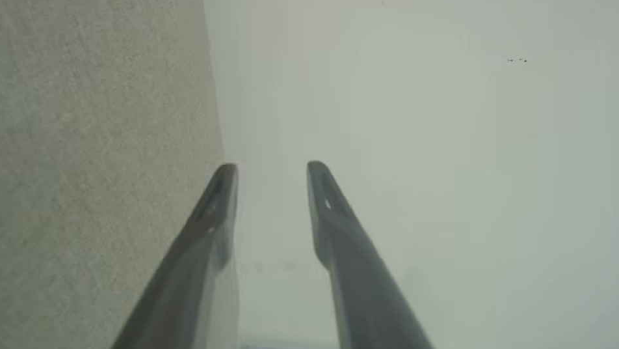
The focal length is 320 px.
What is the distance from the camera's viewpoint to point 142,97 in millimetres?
215

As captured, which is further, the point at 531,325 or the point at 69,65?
the point at 531,325

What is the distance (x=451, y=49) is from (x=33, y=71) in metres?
0.600

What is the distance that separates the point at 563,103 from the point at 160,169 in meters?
0.724

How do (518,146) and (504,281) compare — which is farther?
(504,281)

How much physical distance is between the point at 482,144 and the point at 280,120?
0.421m

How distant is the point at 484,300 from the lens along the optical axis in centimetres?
98.2

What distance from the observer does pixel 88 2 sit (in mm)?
152

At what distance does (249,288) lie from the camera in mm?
1010

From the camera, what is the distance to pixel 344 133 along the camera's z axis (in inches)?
26.19

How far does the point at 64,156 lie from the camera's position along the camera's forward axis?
14.7 centimetres

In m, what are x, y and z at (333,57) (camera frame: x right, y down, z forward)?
(0.044, -0.212, 0.570)

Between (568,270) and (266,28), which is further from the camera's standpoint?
(568,270)

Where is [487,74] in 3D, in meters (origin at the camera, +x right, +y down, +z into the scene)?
(0.327, -0.183, 0.590)

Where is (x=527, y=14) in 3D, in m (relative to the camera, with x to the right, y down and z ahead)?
(0.365, -0.267, 0.528)

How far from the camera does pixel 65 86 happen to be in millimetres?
143

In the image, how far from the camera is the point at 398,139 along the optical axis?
67.4 centimetres

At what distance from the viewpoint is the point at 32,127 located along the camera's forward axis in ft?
0.416

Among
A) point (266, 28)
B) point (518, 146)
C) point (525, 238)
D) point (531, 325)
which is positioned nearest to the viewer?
point (266, 28)

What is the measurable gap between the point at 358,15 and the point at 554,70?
1.240 ft

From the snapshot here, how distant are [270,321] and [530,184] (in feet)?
2.906

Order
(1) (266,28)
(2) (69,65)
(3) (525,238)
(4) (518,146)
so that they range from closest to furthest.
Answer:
(2) (69,65)
(1) (266,28)
(4) (518,146)
(3) (525,238)

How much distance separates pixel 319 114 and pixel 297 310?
715 mm
